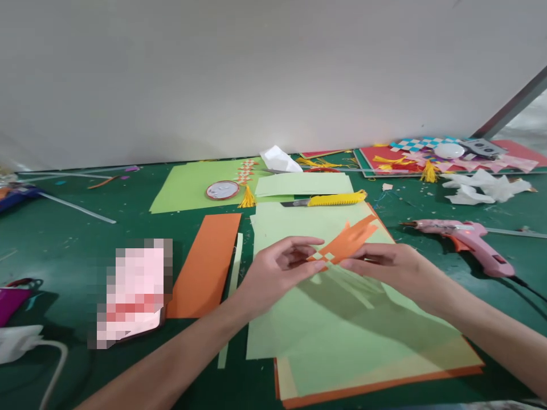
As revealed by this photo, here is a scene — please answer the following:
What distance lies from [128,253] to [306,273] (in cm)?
32.0

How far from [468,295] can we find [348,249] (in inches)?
4.24

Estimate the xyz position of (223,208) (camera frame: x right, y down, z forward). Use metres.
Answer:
(-0.102, 0.010, 0.377)

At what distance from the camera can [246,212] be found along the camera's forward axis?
36.3cm

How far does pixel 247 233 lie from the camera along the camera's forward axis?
1.064 feet

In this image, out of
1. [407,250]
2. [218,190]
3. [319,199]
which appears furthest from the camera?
[218,190]

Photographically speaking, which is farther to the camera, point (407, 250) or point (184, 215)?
point (184, 215)

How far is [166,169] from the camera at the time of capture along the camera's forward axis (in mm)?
509

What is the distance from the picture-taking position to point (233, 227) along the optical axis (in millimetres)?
332

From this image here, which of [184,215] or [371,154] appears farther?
[371,154]

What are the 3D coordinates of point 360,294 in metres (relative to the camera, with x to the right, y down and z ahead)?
(0.102, 0.140, 0.199)

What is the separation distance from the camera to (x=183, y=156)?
552mm

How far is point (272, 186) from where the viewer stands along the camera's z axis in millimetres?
403

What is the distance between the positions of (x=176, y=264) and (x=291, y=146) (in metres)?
0.476

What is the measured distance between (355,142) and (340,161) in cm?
12.3

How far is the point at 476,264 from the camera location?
0.770 ft

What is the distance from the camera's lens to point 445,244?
0.860 ft

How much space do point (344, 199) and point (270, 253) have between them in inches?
8.48

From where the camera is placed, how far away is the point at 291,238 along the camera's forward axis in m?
0.219

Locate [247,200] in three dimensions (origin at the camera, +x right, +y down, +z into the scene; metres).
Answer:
(-0.054, -0.012, 0.383)

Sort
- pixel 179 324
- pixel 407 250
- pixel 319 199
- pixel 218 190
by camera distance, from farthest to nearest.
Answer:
pixel 218 190 > pixel 319 199 > pixel 179 324 > pixel 407 250

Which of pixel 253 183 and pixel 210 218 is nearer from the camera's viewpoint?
pixel 210 218

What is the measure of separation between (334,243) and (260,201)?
21.6cm
